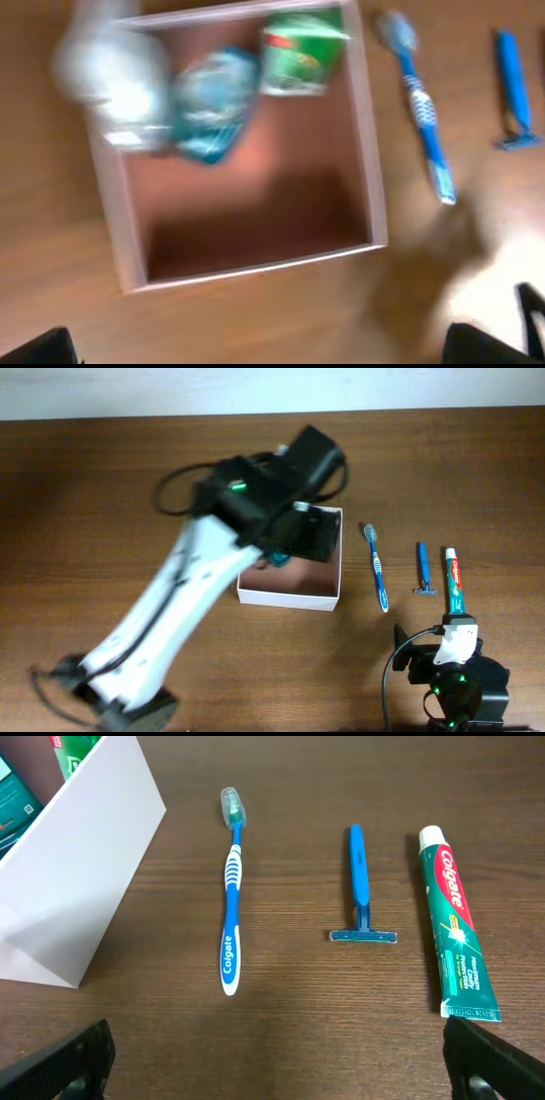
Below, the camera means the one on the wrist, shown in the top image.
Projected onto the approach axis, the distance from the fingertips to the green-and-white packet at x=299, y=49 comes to 0.25 metres.
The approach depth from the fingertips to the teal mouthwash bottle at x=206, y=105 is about 0.13 metres.
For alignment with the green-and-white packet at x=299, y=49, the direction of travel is right.
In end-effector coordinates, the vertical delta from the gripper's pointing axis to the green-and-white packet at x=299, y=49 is 0.05 metres up.
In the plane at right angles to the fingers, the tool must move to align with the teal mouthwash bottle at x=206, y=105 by 0.03 metres to the left and 0.03 metres up.
